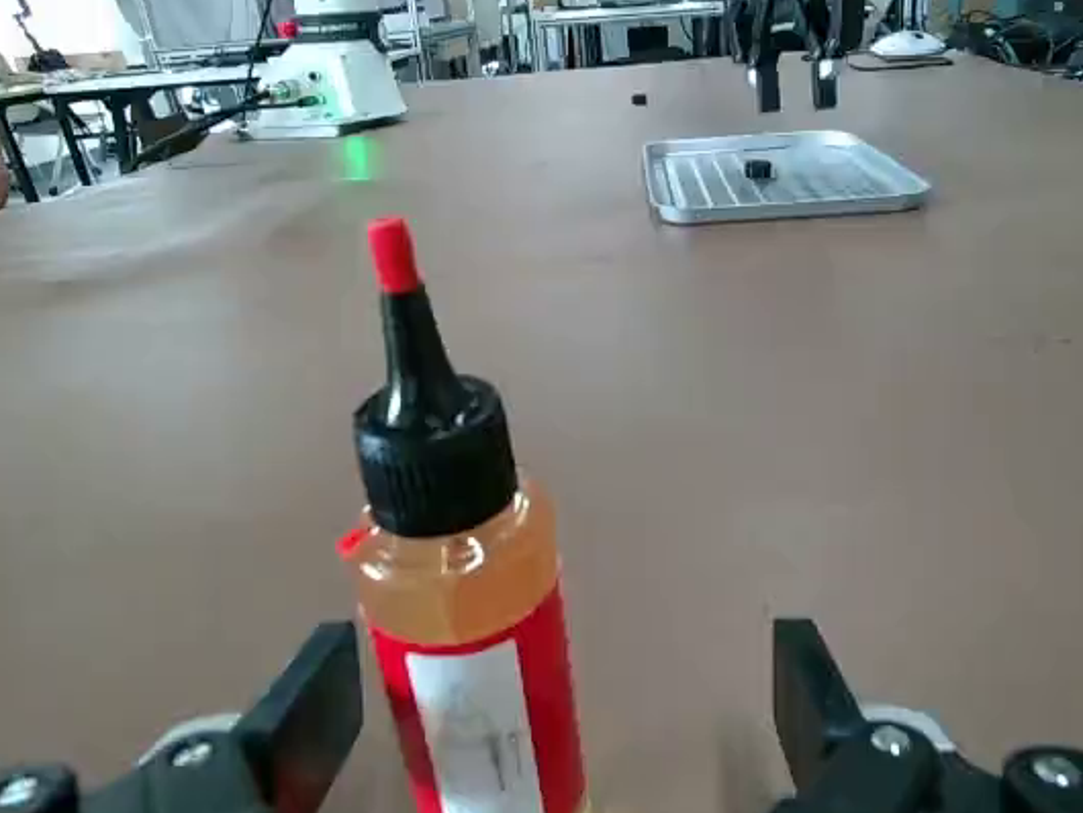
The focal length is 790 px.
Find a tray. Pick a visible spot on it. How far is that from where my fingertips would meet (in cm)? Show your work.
Where the fingertips would meet: at (572, 630), depth ≈ 15.6 cm
Tray: at (828, 174), depth ≈ 64.5 cm
Forward = object depth - fingertip depth = 64.5 - 15.6 = 48.9 cm
Right of the fingertips ≈ 18.2 cm
Down from the fingertips ≈ -20.0 cm
Distance = √(forward² + right² + down²) = √(48.9² + 18.2² + (-20.0)²) = 55.9 cm
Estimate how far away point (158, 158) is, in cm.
101.0
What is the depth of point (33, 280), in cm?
54.4
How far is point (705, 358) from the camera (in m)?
0.360
